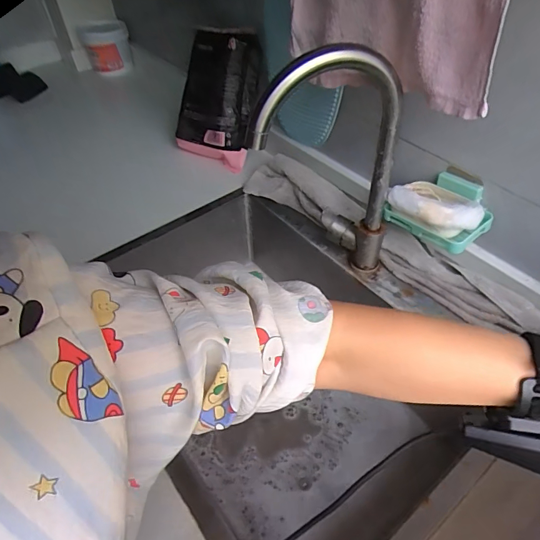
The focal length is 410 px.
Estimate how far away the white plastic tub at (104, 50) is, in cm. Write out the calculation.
Opposite edges: (102, 21), (111, 75)
True size ≈ 15.7 cm
Size in pixels = sqrt((111 - 102)^2 + (75 - 21)^2) = 55 px
Distance = focal length * true size / size in pixels = 410 * 15.7 / 55 = 117.0 cm
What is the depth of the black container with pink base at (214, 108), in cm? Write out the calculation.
Opposite edges: (233, 29), (207, 158)
True size ≈ 27.0 cm
Size in pixels = sqrt((233 - 207)^2 + (158 - 29)^2) = 132 px
Distance = focal length * true size / size in pixels = 410 * 27.0 / 132 = 83.9 cm
